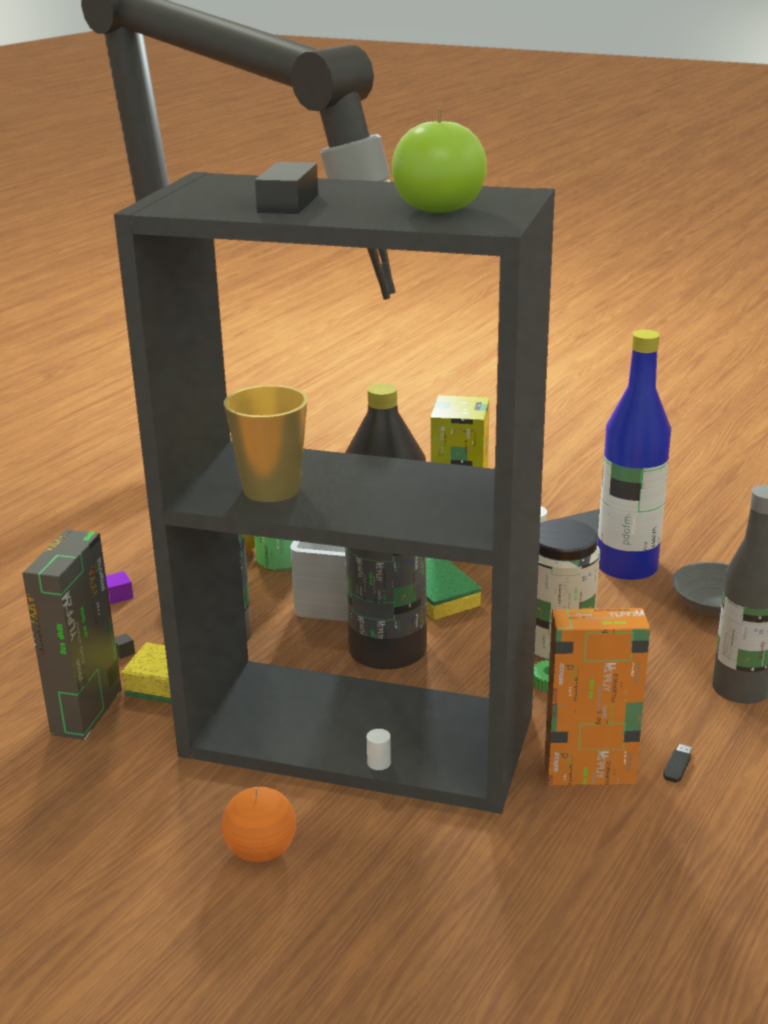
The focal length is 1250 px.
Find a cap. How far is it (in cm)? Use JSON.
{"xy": [378, 749], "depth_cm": 118.4}
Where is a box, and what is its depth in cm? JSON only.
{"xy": [73, 633], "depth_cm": 122.0}
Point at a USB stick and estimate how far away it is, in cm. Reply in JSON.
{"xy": [677, 764], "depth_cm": 120.5}
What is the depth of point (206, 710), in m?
1.262
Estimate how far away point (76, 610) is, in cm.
122.1
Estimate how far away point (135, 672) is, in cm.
131.7
